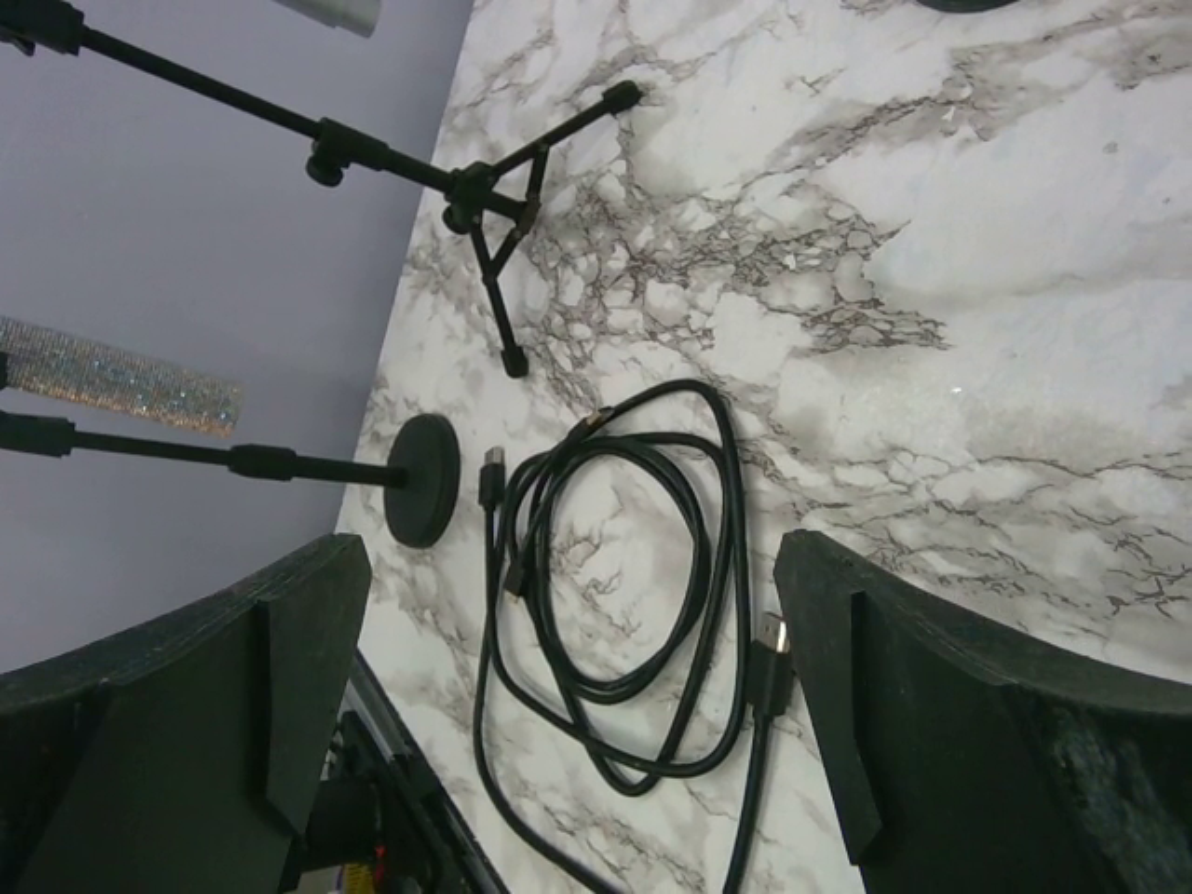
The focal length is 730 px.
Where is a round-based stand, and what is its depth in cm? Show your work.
Pixel: (419, 507)
Edge pixels: (415, 547), (429, 414)
Size in pixels = sqrt((429 - 415)^2 + (547 - 414)^2) = 134 px
Real size ≈ 10.6 cm
Depth = focal length * real size / size in pixels = 730 * 10.6 / 134 = 57.7 cm
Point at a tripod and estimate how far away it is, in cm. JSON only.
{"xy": [460, 187], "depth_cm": 46.9}
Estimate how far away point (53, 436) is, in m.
0.433
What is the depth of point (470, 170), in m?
0.469
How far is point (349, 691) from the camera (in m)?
0.651
